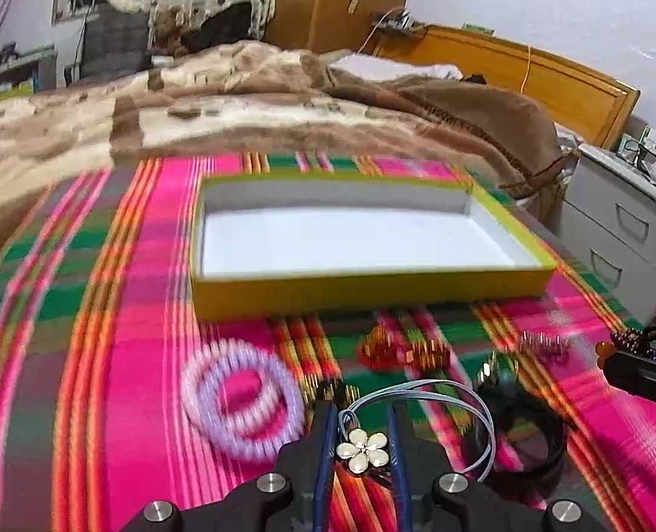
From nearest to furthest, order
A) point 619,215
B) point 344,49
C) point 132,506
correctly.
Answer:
point 132,506, point 619,215, point 344,49

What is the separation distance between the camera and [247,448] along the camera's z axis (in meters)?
0.147

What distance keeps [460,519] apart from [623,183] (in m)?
0.962

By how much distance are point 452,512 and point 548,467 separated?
126 millimetres

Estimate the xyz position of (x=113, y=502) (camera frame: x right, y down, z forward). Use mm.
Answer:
(-98, 98, 118)

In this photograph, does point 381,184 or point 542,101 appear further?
point 542,101

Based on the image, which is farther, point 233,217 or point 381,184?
point 381,184

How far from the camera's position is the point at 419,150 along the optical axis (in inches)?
28.85

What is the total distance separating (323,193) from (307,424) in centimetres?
23.0

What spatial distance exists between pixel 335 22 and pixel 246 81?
1100mm

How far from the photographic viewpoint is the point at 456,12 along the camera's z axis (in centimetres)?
148.9

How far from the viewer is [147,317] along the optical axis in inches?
8.29

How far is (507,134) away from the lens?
843mm

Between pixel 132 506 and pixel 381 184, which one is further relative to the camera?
pixel 381 184

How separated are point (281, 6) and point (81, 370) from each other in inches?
100.36

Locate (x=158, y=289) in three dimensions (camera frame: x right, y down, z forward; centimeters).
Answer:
(-11.5, 1.3, 23.4)

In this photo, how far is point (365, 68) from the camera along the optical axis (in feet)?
5.019

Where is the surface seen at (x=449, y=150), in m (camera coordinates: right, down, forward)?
(0.274, -0.274, 0.802)

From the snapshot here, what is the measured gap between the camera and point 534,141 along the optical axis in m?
0.804

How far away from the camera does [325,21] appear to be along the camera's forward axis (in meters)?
1.728

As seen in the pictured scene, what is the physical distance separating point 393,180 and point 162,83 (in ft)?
3.480

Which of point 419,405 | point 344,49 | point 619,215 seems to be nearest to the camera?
point 419,405

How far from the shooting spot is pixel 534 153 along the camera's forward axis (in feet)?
2.625
